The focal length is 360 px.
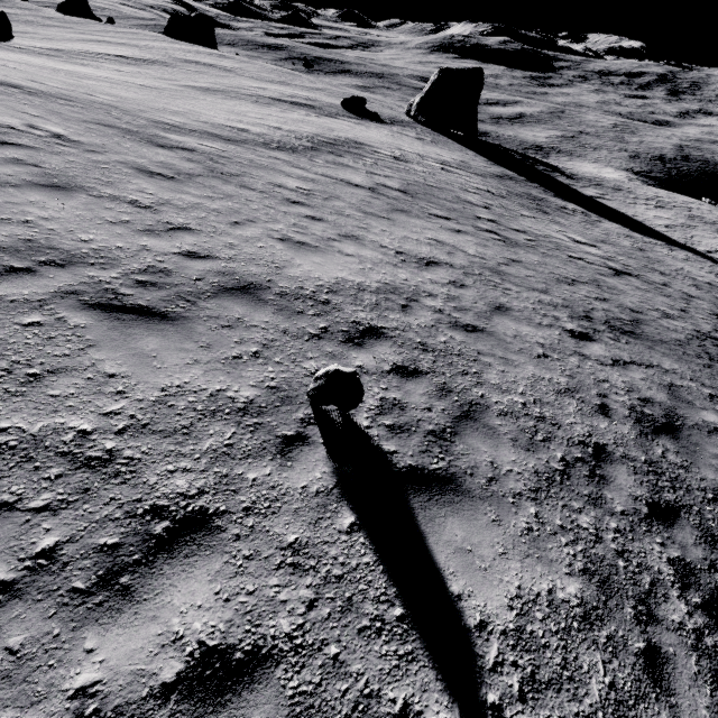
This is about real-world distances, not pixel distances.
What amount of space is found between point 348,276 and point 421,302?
5.36 feet

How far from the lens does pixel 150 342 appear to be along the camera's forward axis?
443 centimetres

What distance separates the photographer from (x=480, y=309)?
8.25 m

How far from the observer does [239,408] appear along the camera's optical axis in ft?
13.6

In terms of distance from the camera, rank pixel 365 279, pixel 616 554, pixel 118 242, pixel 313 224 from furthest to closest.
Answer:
pixel 313 224 > pixel 365 279 > pixel 118 242 > pixel 616 554

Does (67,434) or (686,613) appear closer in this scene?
(67,434)

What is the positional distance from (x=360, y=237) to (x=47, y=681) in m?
9.15

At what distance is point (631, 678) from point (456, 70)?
4951 centimetres

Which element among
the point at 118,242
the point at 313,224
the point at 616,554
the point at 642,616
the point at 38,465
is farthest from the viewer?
the point at 313,224

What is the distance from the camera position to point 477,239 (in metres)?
12.5

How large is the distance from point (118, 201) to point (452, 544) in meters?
8.15

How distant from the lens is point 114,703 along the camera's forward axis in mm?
2186

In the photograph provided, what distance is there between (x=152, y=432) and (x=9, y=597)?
1478 millimetres

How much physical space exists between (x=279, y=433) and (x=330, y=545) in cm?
133

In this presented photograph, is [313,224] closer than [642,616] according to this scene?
No

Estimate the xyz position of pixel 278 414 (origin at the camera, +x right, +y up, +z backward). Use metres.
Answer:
(-0.96, -0.66, -4.29)

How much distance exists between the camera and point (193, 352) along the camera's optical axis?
455 centimetres

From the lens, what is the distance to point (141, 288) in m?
5.16

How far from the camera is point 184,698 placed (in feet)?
7.54

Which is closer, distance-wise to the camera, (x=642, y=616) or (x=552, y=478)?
(x=642, y=616)

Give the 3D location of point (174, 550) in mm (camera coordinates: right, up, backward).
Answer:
(-1487, -1541, -2893)

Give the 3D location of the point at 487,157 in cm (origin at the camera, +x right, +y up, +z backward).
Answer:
(1199, 1879, -3350)

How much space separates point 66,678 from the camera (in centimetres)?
220
